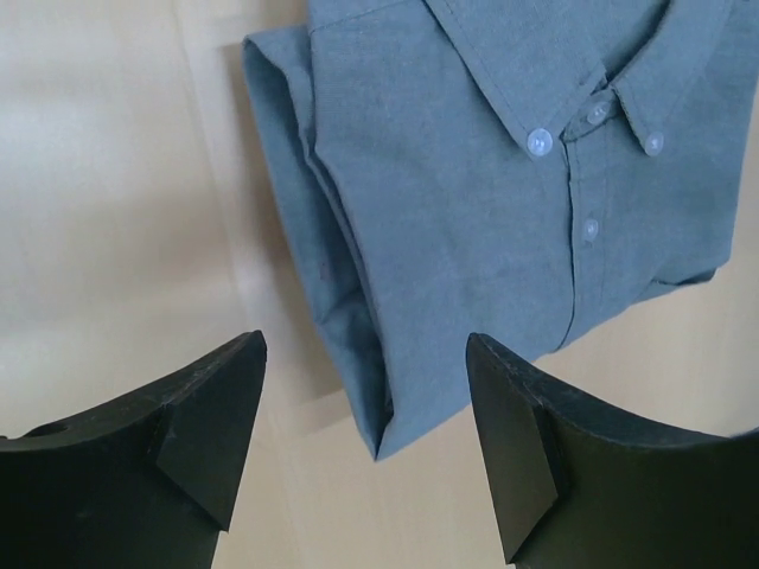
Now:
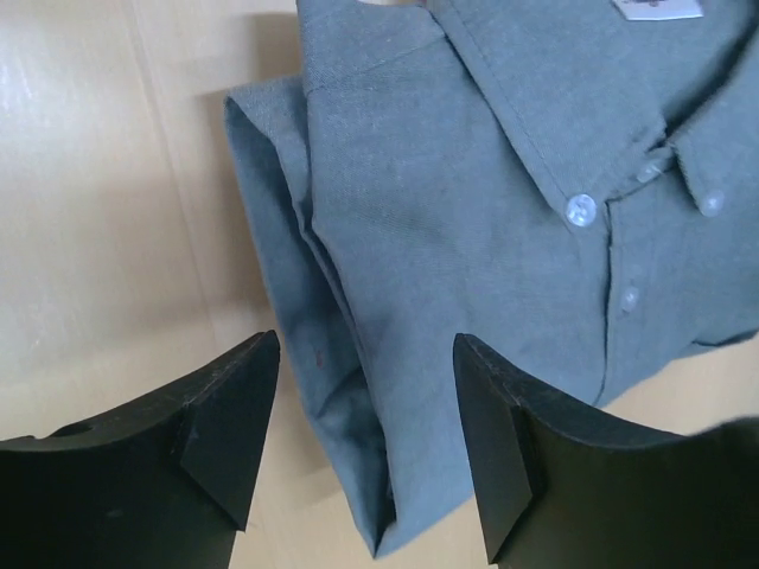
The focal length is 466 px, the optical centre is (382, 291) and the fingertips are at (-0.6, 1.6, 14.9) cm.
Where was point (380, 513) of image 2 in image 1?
[379, 422]
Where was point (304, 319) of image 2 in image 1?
[309, 237]
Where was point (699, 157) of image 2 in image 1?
[638, 100]
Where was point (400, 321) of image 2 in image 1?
[391, 240]
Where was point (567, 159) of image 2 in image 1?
[526, 99]
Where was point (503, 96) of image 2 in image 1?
[469, 45]
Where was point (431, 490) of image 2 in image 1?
[426, 399]
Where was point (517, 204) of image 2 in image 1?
[487, 142]
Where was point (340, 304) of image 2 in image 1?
[340, 221]
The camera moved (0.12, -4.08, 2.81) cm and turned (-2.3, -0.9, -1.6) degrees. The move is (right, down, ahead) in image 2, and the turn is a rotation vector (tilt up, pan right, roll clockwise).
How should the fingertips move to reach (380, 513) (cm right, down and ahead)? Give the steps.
In image 1: (379, 422)
Lens distortion: small
Corrected for the turn = (379, 422) rotated by (2.3, 0.9, 1.6) degrees = (383, 402)
Shift in y = 402 - 513 = -111 px
Pixels from centre = 402 - 291 = 111 px
Depth = (focal length * move down - pixels from centre * move ahead) / shift = (466 * (-4.08) - 111 * 2.81) / (-111) = (-1901.28 - 311.91) / (-111) = -2213.19 / (-111) = 19.9 cm
Right of the camera = (x - centre x) * depth / focal length = (380 - 382) * 19.9 / 466 = -0.1 cm
Down from the camera = (y - centre y) * depth / focal length = (513 - 291) * 19.9 / 466 = 9.5 cm
From the fingertips = (right, down, depth) - fingertips = (-0.1, 9.5, 19.9) - (-0.6, 1.6, 14.9) = (0.5, 7.9, 5.0) cm
Between the fingers? no
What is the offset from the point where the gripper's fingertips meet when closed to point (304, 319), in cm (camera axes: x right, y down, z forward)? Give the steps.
In image 1: (309, 237)
Lens distortion: small
Corrected for the turn = (309, 237) rotated by (2.3, 0.9, 1.6) degrees = (318, 216)
Shift in y = 216 - 319 = -103 px
Pixels from centre = 216 - 291 = -75 px
Depth = (focal length * move down - pixels from centre * move ahead) / shift = (466 * (-4.08) - (-75) * 2.81) / (-103) = (-1901.28 - (-210.75)) / (-103) = -1690.53 / (-103) = 16.4 cm
Right of the camera = (x - centre x) * depth / focal length = (304 - 382) * 16.4 / 466 = -2.7 cm
Down from the camera = (y - centre y) * depth / focal length = (319 - 291) * 16.4 / 466 = 1.0 cm
From the fingertips = (right, down, depth) - fingertips = (-2.7, 1.0, 16.4) - (-0.6, 1.6, 14.9) = (-2.1, -0.6, 1.5) cm
Between the fingers? maybe
